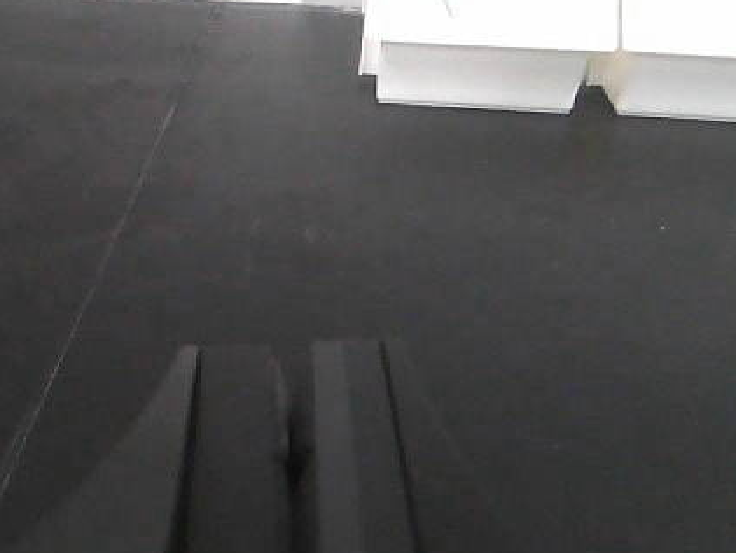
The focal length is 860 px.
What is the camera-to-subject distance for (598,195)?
0.501 meters

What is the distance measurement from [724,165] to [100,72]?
1.362 feet

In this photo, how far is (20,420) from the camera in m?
0.326

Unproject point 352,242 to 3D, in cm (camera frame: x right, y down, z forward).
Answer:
(-0.8, -1.7, 44.2)

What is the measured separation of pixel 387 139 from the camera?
1.772 feet

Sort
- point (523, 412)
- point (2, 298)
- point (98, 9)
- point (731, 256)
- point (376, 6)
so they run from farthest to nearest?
point (98, 9)
point (376, 6)
point (731, 256)
point (2, 298)
point (523, 412)

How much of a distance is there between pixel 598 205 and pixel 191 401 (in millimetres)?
422

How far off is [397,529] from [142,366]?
29.0cm

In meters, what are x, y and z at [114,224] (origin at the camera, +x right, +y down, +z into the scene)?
(-0.131, -0.026, 0.439)

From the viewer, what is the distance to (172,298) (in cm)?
39.4

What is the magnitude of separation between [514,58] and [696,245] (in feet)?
0.553

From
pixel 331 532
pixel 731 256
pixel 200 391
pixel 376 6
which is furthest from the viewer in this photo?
pixel 376 6

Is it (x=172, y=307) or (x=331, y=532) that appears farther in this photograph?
(x=172, y=307)

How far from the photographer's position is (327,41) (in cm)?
67.0

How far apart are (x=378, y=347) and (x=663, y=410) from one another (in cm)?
28.3

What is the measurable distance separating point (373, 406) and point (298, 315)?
0.965 feet

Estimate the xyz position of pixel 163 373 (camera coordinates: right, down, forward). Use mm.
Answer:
(-84, 40, 355)

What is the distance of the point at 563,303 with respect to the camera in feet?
1.367

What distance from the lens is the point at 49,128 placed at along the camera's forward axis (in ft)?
1.711

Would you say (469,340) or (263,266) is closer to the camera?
(469,340)

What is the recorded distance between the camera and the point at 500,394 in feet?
1.191

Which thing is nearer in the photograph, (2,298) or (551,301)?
(2,298)

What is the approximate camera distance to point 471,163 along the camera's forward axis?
52.1 cm
